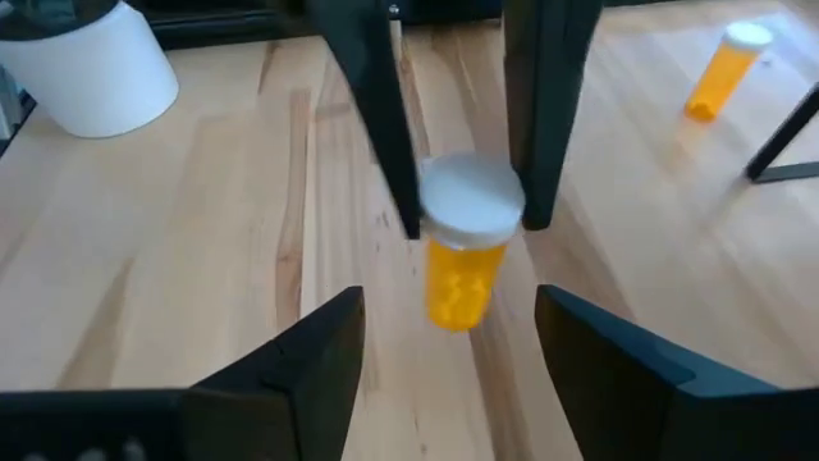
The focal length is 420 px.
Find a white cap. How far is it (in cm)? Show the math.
Pixel: (474, 199)
Edges: (421, 201), (524, 201)
Size in pixels = 524 − 421 = 103 px
Actual size ≈ 2.6 cm
Distance = focal length × actual size / size in pixels = 420 × 2.6 / 103 = 10.6 cm
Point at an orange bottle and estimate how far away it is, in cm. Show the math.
Pixel: (746, 39)
Edges: (711, 60), (740, 81)
Size in pixels = √((740 − 711)² + (81 − 60)²) = 36 px
Actual size ≈ 2.4 cm
Distance = focal length × actual size / size in pixels = 420 × 2.4 / 36 = 28.0 cm
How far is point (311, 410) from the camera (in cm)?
6.6
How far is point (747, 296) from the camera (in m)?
0.220
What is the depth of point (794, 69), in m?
0.333
